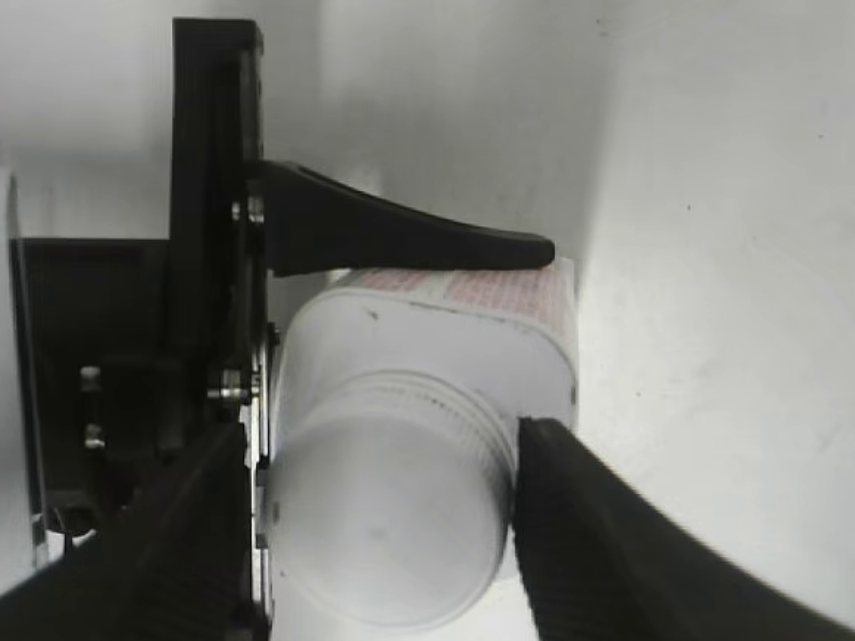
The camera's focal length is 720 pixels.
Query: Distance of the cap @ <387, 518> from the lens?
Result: 0.112 m, roughly.
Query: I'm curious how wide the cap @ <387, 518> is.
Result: 0.038 m, roughly.
